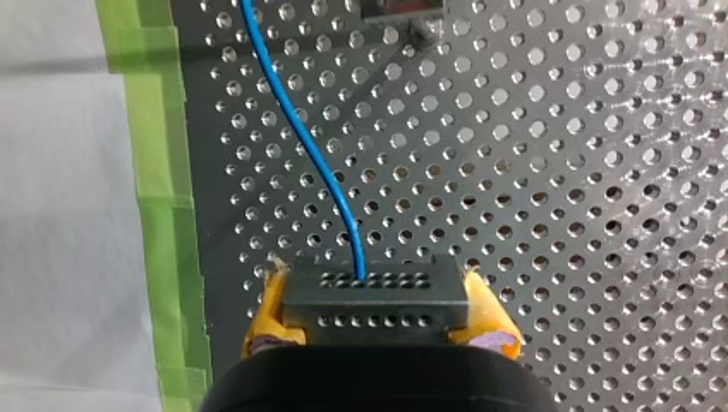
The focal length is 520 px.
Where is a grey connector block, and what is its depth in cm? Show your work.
Position in the image: (397, 308)
Opposite edges: (283, 302), (465, 299)
Size in pixels = sqrt((465 - 283)**2 + (302 - 299)**2) = 182 px
True size ~ 4.1 cm
Distance from the camera = focal length * true size / size in pixels = 520 * 4.1 / 182 = 11.7 cm
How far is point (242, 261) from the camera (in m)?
0.351
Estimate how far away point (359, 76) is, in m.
0.310
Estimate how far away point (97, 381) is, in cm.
40.3
